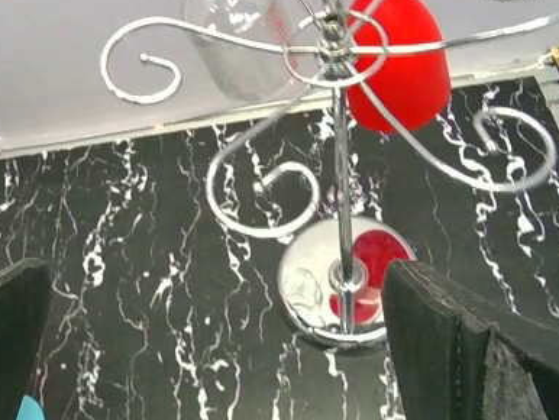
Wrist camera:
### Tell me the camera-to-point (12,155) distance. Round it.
73 cm, roughly.

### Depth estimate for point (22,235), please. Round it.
Maybe 66 cm.

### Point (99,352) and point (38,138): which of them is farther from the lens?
Point (38,138).

